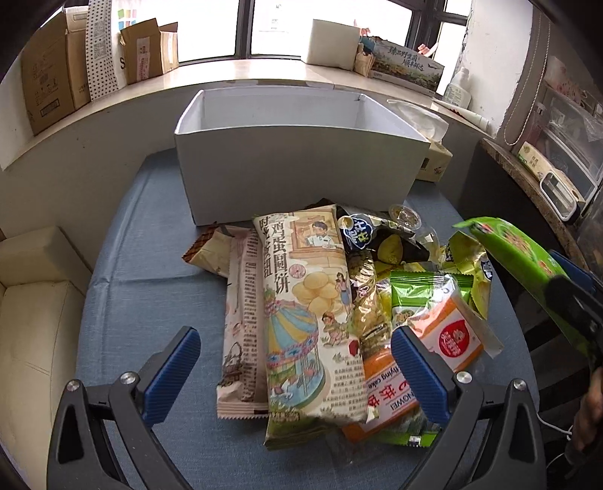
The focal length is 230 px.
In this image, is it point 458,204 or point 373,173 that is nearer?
point 373,173

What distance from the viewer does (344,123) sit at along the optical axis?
38.0 centimetres

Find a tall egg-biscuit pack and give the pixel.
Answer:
(305,302)

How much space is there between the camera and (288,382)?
124 millimetres

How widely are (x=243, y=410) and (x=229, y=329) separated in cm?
6.5

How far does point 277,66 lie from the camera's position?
1.491 feet

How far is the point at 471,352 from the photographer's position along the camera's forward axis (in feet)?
0.413

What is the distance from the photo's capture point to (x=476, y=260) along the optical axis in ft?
0.606

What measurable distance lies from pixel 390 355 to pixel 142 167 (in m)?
0.474

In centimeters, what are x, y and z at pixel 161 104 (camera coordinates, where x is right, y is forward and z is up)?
(-24.6, 29.5, 28.5)

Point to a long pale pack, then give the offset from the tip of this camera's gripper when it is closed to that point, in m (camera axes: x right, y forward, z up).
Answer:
(241, 320), offset (-0.042, 0.037, -0.010)

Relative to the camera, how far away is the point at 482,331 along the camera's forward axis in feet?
0.434

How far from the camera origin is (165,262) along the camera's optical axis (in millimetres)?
226

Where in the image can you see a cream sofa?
(38,320)

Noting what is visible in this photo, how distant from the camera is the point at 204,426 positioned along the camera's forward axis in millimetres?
141

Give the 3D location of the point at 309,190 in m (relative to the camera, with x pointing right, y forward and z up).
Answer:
(0.014, 0.257, 0.081)

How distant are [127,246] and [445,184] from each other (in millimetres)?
781

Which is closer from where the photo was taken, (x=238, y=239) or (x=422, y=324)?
(x=422, y=324)

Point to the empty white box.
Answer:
(302, 170)

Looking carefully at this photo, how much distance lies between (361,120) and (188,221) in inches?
13.58

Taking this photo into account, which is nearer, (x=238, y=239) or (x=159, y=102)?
(x=238, y=239)

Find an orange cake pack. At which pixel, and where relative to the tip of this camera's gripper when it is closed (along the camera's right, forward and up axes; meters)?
[445, 339], offset (0.109, 0.007, -0.023)
